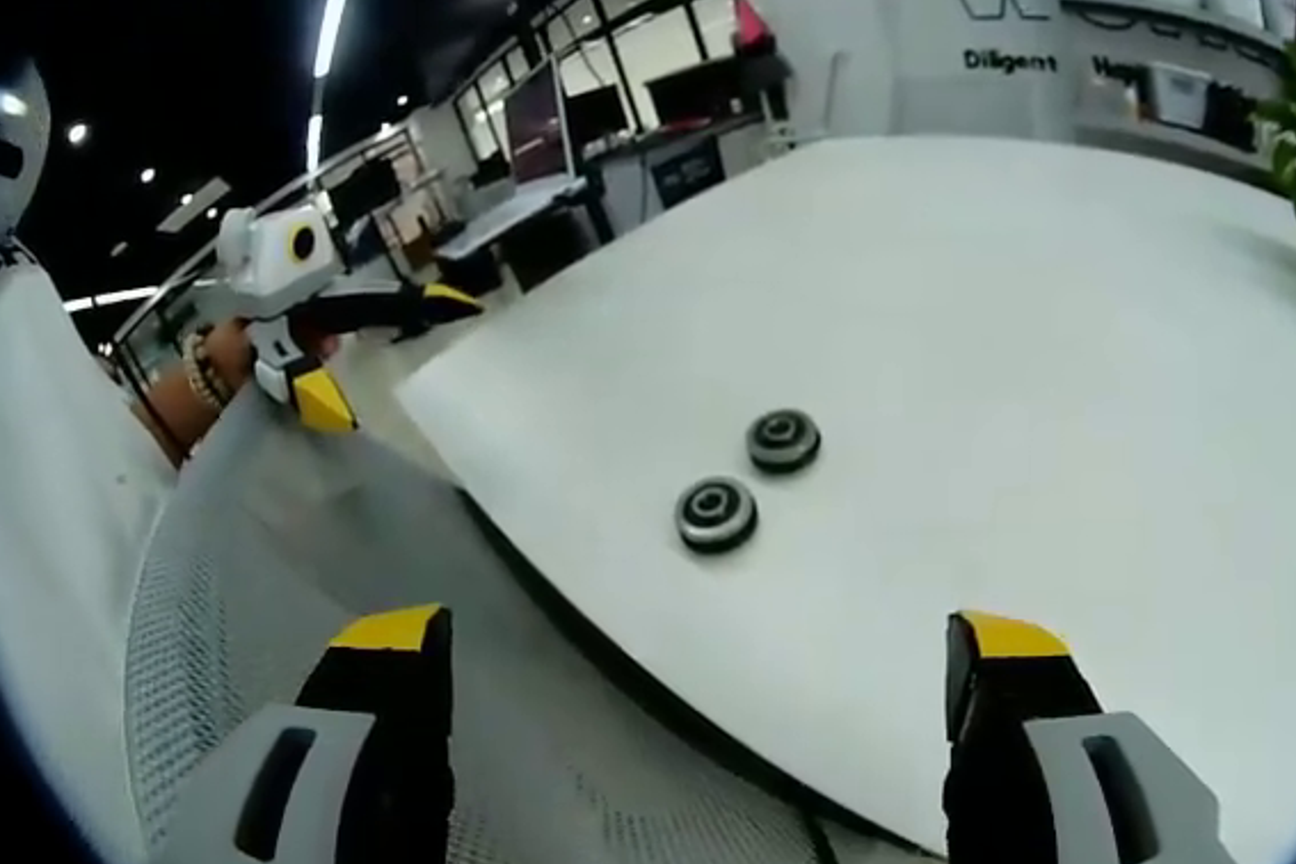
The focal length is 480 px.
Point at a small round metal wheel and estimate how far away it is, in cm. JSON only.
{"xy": [718, 515], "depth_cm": 23.9}
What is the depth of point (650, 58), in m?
3.28
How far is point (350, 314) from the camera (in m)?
0.27
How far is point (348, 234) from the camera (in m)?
2.88
